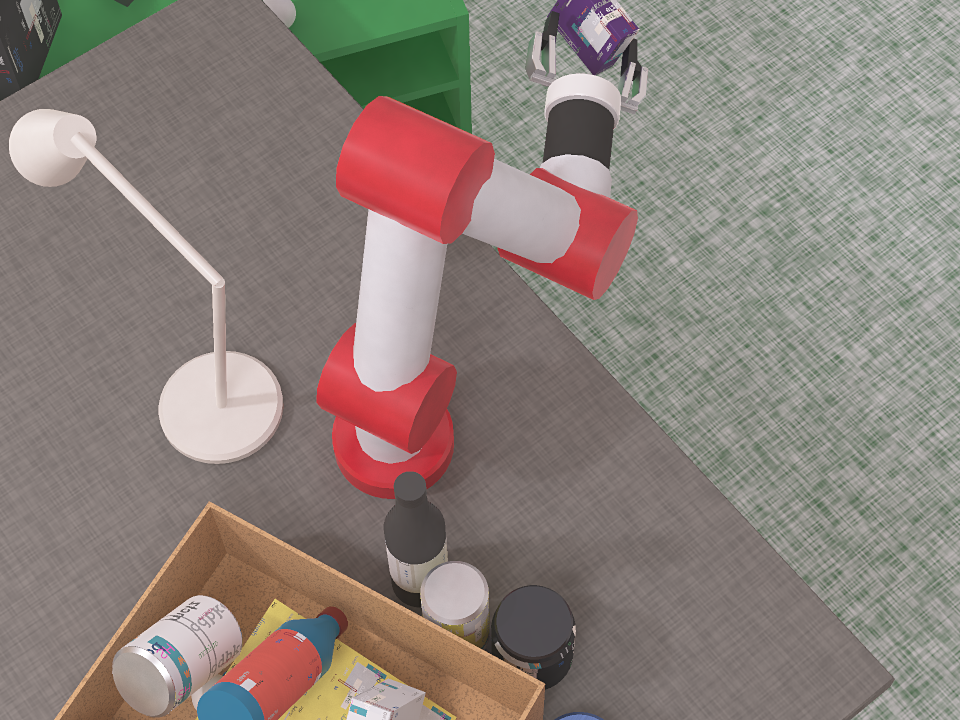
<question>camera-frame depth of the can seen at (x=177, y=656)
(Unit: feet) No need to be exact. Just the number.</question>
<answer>5</answer>
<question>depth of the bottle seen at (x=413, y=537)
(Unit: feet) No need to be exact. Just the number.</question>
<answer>5</answer>
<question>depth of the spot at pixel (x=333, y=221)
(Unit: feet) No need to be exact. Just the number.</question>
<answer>7</answer>
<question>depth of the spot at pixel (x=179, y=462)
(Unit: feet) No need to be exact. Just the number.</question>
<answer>6</answer>
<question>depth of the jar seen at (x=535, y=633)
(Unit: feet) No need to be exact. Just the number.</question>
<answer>5</answer>
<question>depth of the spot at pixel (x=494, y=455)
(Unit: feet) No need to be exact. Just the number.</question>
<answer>6</answer>
